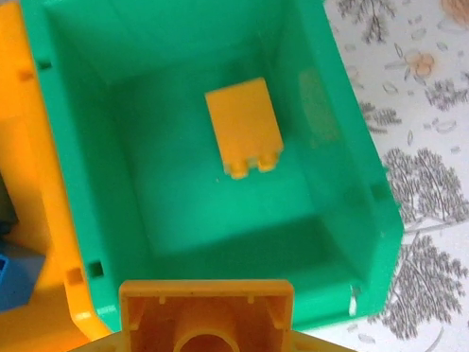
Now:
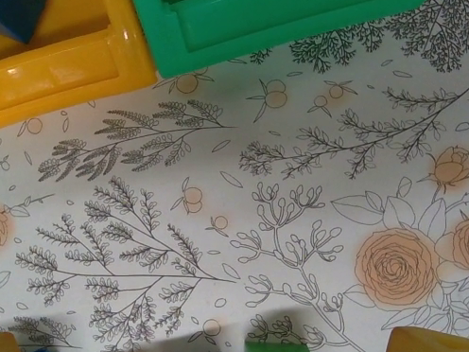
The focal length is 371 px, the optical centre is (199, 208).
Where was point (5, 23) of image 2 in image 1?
[7, 308]
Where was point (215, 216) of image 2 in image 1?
out of view
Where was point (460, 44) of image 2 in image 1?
[416, 312]
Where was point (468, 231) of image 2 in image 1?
out of view
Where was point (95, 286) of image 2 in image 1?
out of view
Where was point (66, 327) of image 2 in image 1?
out of view
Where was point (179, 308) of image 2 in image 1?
out of view
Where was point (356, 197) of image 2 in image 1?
out of view
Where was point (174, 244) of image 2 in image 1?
out of view
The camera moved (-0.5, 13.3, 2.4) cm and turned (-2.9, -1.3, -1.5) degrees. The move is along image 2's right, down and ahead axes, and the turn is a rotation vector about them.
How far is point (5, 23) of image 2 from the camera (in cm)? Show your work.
Same point in image 1: (7, 308)
Lens distortion: small
Corrected for the turn = (7, 308) rotated by (2.9, 1.3, 1.5) degrees = (17, 282)
Parallax in y = 282 - 23 = 259 px
Pixels from centre = 282 - 208 = 74 px
Depth = (focal length · move down - pixels from centre · move ahead) / parallax = (371 · 13.3 - 74 · 2.4) / 259 = (4934.3 - 177.6) / 259 = 4756.7 / 259 = 18.4 cm
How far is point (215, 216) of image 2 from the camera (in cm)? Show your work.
Same point in image 1: out of view, so can't triangulate
Depth ≈ 19.4 cm
